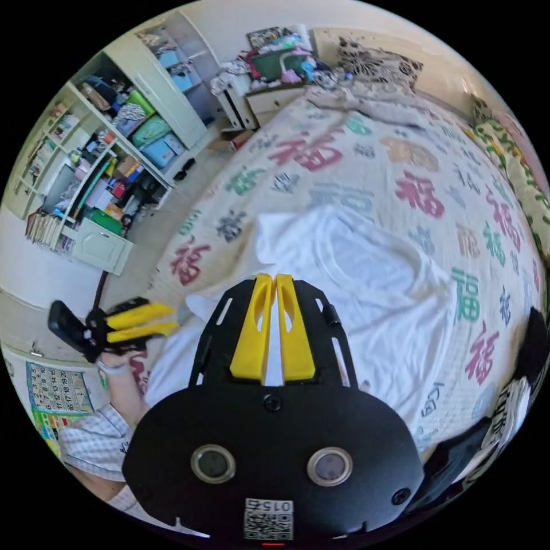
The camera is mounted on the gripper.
> Distance from camera to the point at (263, 281): does it exceed 2 inches? Answer yes or no.
Yes.
> Distance from camera to the point at (314, 152): does it exceed 5.8 inches? Answer yes or no.
Yes.
> Distance from camera to the point at (220, 236): does it exceed 8 inches? Answer yes or no.
Yes.
> Distance from camera to the point at (381, 347): does it exceed 17 inches? Answer yes or no.
No.
> Distance from camera to the point at (152, 259): does it exceed 88 inches? Answer yes or no.
No.
> Distance from camera to the point at (208, 340): does it exceed 1 inch? Answer yes or no.
Yes.
> Find the distance between the point at (276, 176) and the camera. No need to be exact. Write numbers in words.
Fourteen inches.
> Measure the point at (152, 259) to the point at (381, 347), straight line. No need to be exact. Write numbers in words.
Sixty-four inches.
